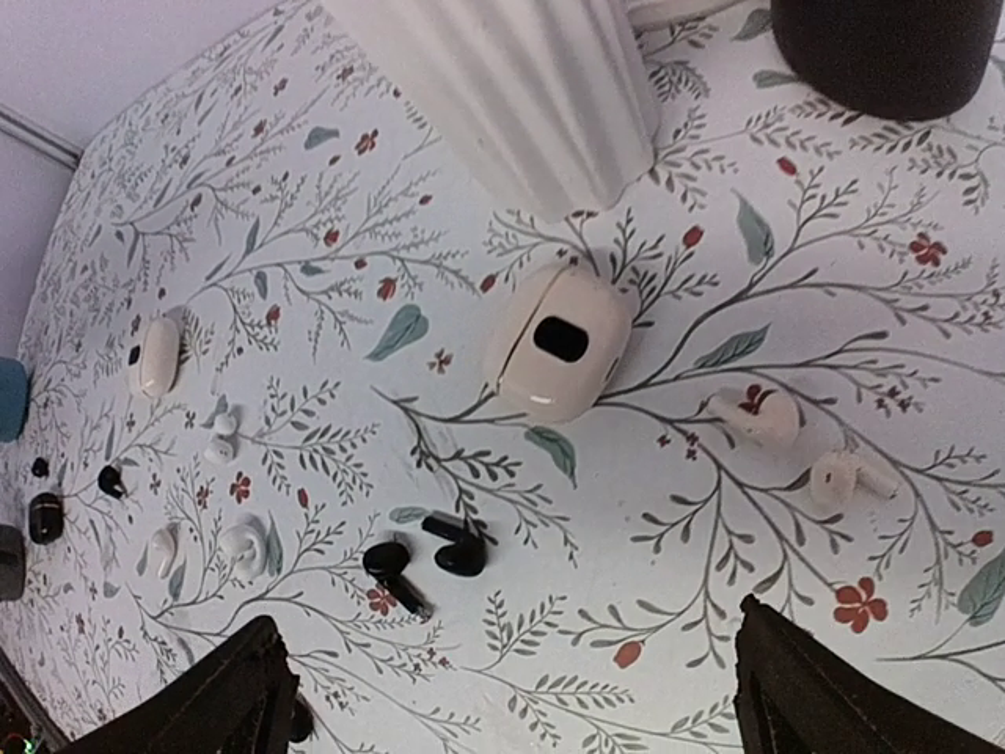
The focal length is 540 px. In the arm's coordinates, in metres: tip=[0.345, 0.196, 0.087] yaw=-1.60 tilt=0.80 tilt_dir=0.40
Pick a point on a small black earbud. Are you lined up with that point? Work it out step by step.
Small black earbud: at (462, 558)
Spot straight below the gripper: (611, 588)
Gap right in the image ~ -0.051 m
Gap up in the image ~ 0.012 m
Image right, in the arm's axes = (cos(yaw), sin(yaw)) = (cos(-1.60), sin(-1.60)) = (-0.029, -1.000)
Image up, in the arm's axes = (-sin(yaw), cos(yaw)) = (1.000, -0.029)
Move = gap right * image right + gap up * image up = -0.051 * (-0.029, -1.000) + 0.012 * (1.000, -0.029) = (0.013, 0.051) m
Goal = tip + move = (0.345, 0.196) + (0.013, 0.051) = (0.358, 0.247) m
Length of the move = sqrt(0.013**2 + 0.051**2) = 0.053 m
Lined up (within 0.02 m)? 0.053 >= 0.02, so no
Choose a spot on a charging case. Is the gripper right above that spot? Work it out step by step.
Charging case: at (556, 346)
Spot straight below the gripper: (611, 588)
Gap right in the image ~ -0.008 m
Gap up in the image ~ 0.081 m
Image right, in the arm's axes = (cos(yaw), sin(yaw)) = (cos(-1.60), sin(-1.60)) = (-0.029, -1.000)
Image up, in the arm's axes = (-sin(yaw), cos(yaw)) = (1.000, -0.029)
Move = gap right * image right + gap up * image up = -0.008 * (-0.029, -1.000) + 0.081 * (1.000, -0.029) = (0.081, 0.006) m
Goal = tip + move = (0.345, 0.196) + (0.081, 0.006) = (0.426, 0.202) m
Length of the move = sqrt(0.081**2 + 0.006**2) = 0.081 m
Lined up (within 0.02 m)? 0.081 >= 0.02, so no
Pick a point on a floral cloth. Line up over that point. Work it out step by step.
Floral cloth: at (804, 247)
Spot straight below the gripper: (611, 588)
Gap right in the image ~ 0.082 m
Gap up in the image ~ 0.112 m
Image right, in the arm's axes = (cos(yaw), sin(yaw)) = (cos(-1.60), sin(-1.60)) = (-0.029, -1.000)
Image up, in the arm's axes = (-sin(yaw), cos(yaw)) = (1.000, -0.029)
Move = gap right * image right + gap up * image up = 0.082 * (-0.029, -1.000) + 0.112 * (1.000, -0.029) = (0.110, -0.085) m
Goal = tip + move = (0.345, 0.196) + (0.110, -0.085) = (0.455, 0.111) m
Length of the move = sqrt(0.110**2 + (-0.085)**2) = 0.139 m
Lined up before the move (within 0.02 m)? 0.139 >= 0.02, so no
